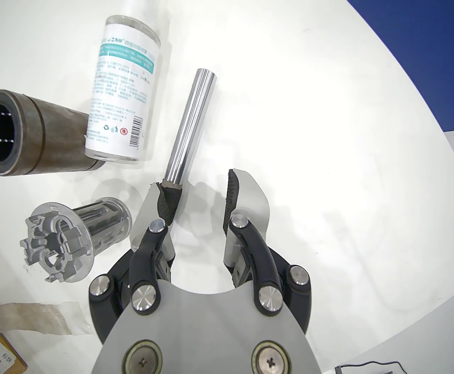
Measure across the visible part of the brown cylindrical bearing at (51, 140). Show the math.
Real size ≈ 4.7 cm
Edges: (51, 103), (51, 172)
Apparent size = 172 − 103 = 69 px
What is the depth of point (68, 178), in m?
0.17
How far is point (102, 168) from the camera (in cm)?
16.3
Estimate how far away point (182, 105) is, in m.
0.15
